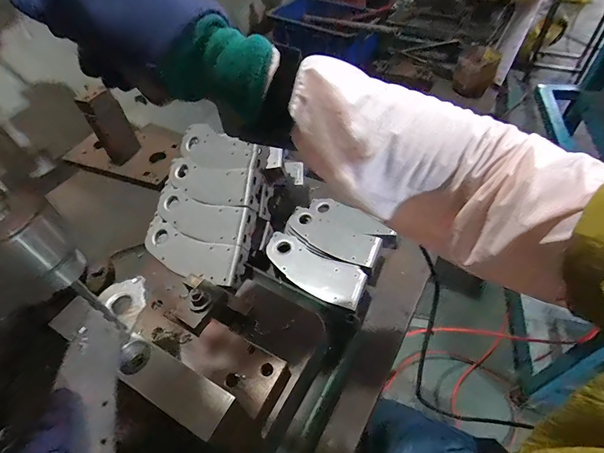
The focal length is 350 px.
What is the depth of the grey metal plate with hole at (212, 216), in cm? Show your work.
Opposite edges: (157, 204), (251, 233)
True size ~ 16.1 cm
Apparent size = sqrt((251 - 157)**2 + (233 - 204)**2) = 98 px
Distance = focal length * true size / apparent size = 350 * 16.1 / 98 = 57.5 cm
